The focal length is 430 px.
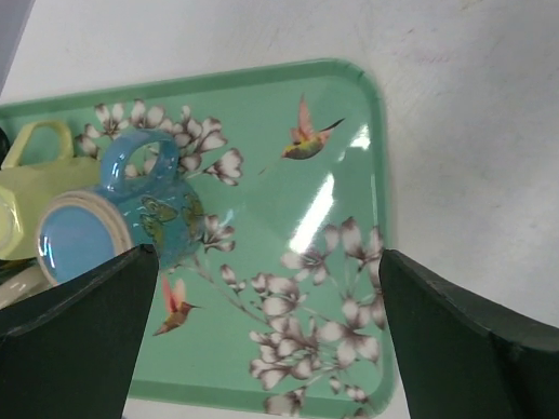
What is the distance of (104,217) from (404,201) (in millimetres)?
226

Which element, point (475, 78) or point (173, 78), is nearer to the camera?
point (475, 78)

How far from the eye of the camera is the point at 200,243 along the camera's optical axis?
393mm

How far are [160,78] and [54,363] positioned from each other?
0.339 m

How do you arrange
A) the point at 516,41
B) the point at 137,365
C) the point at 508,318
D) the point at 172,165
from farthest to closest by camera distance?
the point at 137,365 → the point at 172,165 → the point at 516,41 → the point at 508,318

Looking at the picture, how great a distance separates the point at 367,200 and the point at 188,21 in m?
0.218

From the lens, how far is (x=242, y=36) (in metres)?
0.356

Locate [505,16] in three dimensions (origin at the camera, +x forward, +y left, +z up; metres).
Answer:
(0.299, -0.161, 0.137)

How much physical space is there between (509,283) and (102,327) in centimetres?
31.6

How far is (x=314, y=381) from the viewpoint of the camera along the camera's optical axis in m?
0.388

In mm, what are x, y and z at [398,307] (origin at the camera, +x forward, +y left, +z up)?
(125, -35, -29)

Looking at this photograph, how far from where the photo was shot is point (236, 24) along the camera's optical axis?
35.5 cm

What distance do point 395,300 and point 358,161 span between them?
0.225m

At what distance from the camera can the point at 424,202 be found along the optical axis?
0.337 metres

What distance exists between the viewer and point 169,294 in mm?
415

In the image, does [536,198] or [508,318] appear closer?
[508,318]

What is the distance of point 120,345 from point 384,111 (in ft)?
0.902

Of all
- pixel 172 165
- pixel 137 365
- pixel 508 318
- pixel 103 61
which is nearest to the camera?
pixel 508 318

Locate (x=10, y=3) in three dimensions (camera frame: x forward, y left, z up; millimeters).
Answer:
(410, 263, 201)

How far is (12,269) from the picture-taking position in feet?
1.396

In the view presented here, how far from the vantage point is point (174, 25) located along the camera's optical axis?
0.371 meters

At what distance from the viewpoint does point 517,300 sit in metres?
0.329

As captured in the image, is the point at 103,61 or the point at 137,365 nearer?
the point at 103,61
